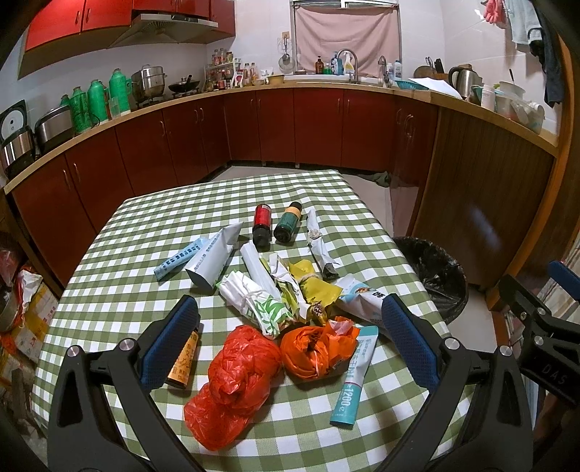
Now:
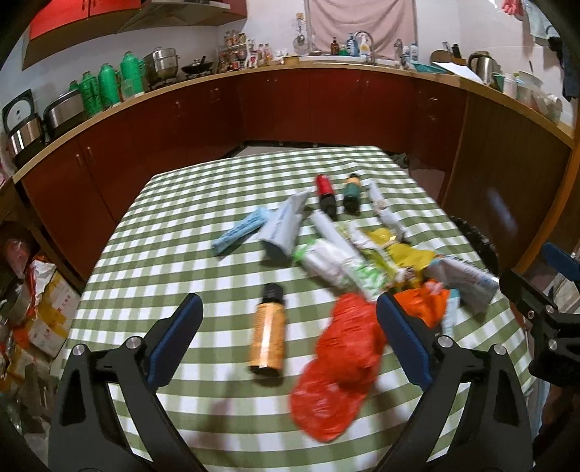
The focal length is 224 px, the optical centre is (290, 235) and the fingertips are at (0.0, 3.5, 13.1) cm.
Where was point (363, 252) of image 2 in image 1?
[278, 285]
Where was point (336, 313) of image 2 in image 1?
[225, 343]
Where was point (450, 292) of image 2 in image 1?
[363, 330]
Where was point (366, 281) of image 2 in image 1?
[264, 314]
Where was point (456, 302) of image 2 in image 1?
[373, 340]
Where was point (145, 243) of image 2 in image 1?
[108, 265]
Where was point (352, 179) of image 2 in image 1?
[291, 208]
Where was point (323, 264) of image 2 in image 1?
[232, 296]
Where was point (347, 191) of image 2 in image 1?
[282, 221]
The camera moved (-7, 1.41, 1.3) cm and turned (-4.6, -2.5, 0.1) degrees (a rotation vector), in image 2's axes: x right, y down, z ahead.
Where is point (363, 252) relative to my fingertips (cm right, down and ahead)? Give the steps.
In image 1: (278, 285)
Lens distortion: small
Corrected for the turn = (278, 285) rotated by (4.6, 2.5, -0.1) degrees = (288, 266)
Disparity in x = 288 - 363 = -75 px
Pixels from centre = 288 - 290 = -2 px
Depth = (focal length * move right - pixels from centre * move ahead) / disparity = (224 * (-7) - (-2) * 1.3) / (-75) = (-1568 - (-2.6)) / (-75) = -1565.4 / (-75) = 20.9 cm
Right of the camera ~ 7.0 cm
Down from the camera ~ 1.7 cm
Offset = (right, down, depth) - fingertips = (7.0, 1.7, 20.9) - (0.0, 3.5, 13.1) = (7.0, -1.8, 7.8) cm
Between the fingers? no
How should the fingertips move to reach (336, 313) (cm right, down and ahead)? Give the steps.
In image 1: (225, 343)
Lens distortion: too large to triangulate
Depth ~ 13.8 cm
Right of the camera ~ 3.0 cm
Down from the camera ~ 5.1 cm
Offset = (right, down, depth) - fingertips = (3.0, 5.1, 13.8) - (0.0, 3.5, 13.1) = (3.0, 1.6, 0.7) cm
Between the fingers? maybe
